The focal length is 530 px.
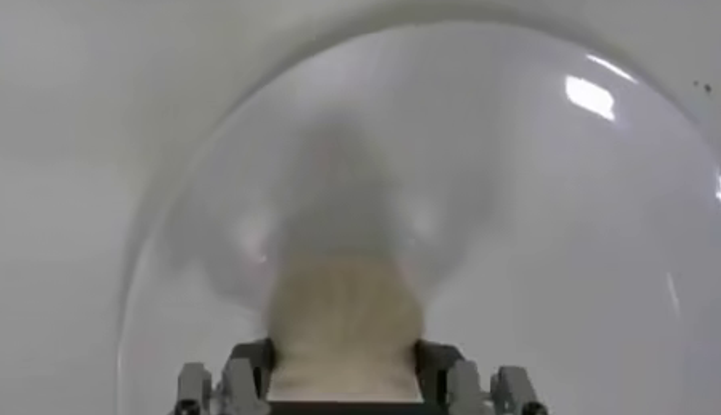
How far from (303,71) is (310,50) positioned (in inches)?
1.31

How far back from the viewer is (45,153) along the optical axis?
0.784 feet

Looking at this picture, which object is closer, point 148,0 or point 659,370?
point 148,0

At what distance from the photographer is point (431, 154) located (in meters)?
0.258

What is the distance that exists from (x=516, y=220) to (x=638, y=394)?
111 mm

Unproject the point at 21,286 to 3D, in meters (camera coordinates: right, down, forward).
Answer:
(-0.161, 0.037, 0.234)

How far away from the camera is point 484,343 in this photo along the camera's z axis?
0.873 feet

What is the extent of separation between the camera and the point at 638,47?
28.7 cm

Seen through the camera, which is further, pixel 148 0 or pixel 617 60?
pixel 617 60

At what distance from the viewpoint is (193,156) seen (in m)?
0.250

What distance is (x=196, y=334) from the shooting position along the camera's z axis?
0.232m

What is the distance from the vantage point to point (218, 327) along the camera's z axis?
23.6cm

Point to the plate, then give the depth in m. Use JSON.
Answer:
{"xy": [569, 253], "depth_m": 0.273}

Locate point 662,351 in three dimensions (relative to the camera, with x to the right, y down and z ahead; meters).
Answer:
(0.153, 0.074, 0.276)

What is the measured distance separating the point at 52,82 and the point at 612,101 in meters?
0.267

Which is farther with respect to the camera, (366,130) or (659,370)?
(659,370)

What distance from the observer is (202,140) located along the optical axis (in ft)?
0.823

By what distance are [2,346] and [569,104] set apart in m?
0.293
